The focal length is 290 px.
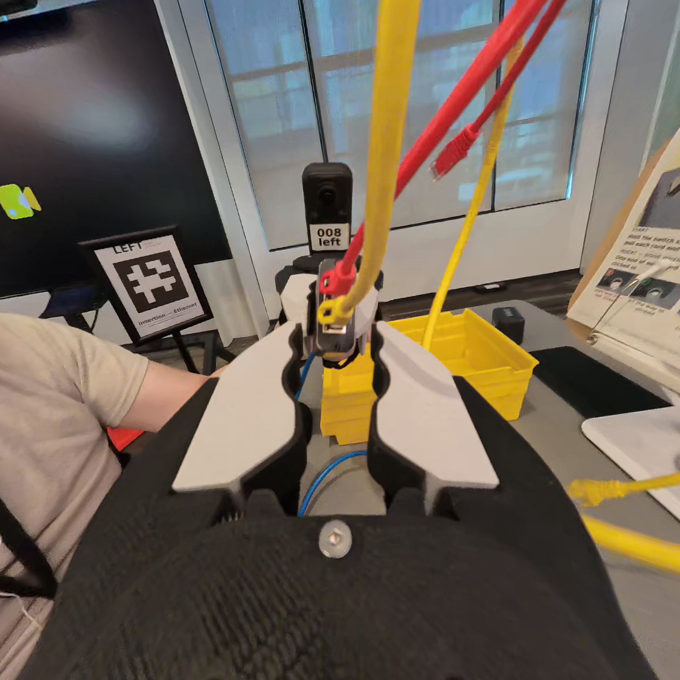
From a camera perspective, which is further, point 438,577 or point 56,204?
point 56,204

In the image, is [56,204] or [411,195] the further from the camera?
[411,195]

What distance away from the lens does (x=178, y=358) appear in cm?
277.4

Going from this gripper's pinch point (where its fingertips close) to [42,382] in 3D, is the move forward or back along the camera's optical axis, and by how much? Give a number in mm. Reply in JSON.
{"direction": "forward", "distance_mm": 198}

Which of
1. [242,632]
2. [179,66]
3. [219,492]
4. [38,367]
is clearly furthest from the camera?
[179,66]

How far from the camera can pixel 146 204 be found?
4.321 ft

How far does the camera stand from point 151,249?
0.837 metres

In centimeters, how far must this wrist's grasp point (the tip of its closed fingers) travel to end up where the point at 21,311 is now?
328.9

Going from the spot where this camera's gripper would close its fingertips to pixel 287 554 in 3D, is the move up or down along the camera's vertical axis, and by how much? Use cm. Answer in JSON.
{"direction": "down", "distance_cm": 4.3}

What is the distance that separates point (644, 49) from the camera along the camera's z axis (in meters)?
2.131

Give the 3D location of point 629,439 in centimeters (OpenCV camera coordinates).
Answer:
(35.6, 12.2, 35.0)

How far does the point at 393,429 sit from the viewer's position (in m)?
0.075

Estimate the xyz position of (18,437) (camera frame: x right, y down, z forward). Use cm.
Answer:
(-35.3, 10.7, 31.3)

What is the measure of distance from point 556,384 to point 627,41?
3531 millimetres

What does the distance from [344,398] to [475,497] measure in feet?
1.021

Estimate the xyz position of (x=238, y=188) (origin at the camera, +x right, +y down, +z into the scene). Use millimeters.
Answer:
(-924, -1381, 2608)

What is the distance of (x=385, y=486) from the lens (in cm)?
7.6

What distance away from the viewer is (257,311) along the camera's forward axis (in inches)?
108.80

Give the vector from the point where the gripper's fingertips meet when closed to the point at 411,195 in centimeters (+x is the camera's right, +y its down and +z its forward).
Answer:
(69.2, -138.3, 260.2)

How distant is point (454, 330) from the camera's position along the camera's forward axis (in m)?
0.558

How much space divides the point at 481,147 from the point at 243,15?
220.2 cm

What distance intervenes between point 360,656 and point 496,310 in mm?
682

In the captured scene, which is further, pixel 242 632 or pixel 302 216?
pixel 302 216

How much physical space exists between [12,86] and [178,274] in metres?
1.149

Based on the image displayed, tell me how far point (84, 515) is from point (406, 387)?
468 millimetres

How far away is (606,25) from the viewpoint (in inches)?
87.83

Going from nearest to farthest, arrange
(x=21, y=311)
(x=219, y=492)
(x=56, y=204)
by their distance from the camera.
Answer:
(x=219, y=492) → (x=56, y=204) → (x=21, y=311)
